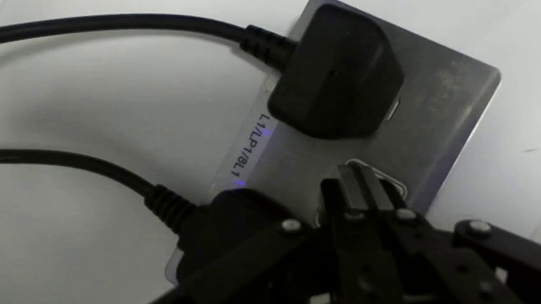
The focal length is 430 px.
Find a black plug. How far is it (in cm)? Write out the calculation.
Pixel: (341, 80)
Endpoints: (269, 98), (390, 45)
Span in pixels = √((390 - 269)² + (98 - 45)²) = 132 px
Actual span ≈ 4.9 cm
Depth = focal length · actual span / span in pixels = 430 · 4.9 / 132 = 16.0 cm
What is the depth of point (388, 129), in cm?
17.8
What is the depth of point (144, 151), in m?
0.211
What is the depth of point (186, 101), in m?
0.206
